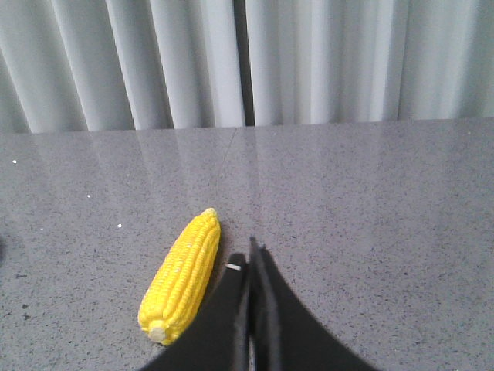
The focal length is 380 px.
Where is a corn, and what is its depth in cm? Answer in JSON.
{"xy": [172, 299], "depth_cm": 32.6}
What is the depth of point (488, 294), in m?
0.36
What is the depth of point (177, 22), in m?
0.73
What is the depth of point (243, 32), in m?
0.72
